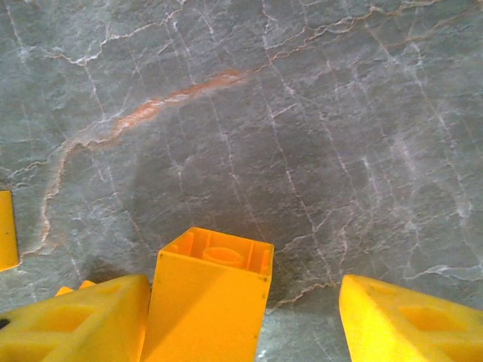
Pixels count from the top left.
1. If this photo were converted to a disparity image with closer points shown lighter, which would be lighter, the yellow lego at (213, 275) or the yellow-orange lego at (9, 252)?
the yellow lego
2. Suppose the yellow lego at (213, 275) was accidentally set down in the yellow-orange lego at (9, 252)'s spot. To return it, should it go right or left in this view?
right
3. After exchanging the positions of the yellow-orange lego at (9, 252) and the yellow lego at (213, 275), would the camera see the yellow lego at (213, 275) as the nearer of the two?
no
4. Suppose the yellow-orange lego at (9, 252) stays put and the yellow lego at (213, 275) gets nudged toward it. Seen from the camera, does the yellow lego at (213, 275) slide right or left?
left
